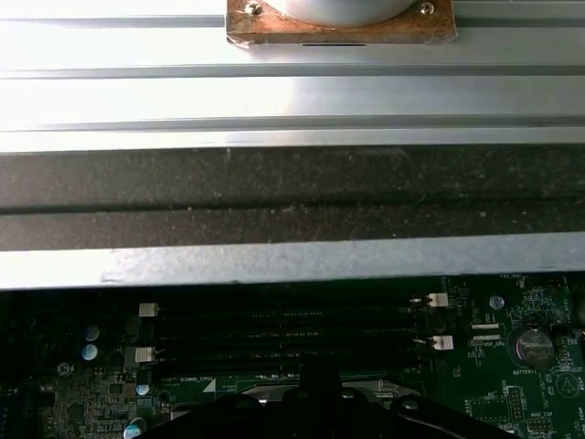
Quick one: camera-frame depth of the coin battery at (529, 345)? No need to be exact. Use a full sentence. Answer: The coin battery at (529, 345) has a depth from the camera of 7in.
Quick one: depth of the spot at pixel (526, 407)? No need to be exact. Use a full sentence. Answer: The spot at pixel (526, 407) has a depth from the camera of 7in.
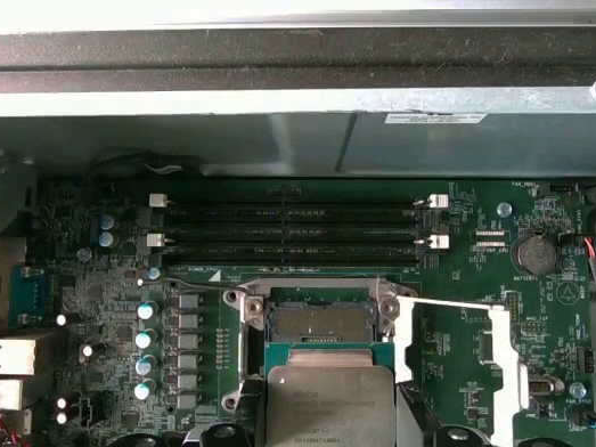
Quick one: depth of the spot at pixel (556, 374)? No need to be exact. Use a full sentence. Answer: The spot at pixel (556, 374) has a depth from the camera of 9in.
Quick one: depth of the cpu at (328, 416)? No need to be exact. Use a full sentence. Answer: The cpu at (328, 416) has a depth from the camera of 6in.
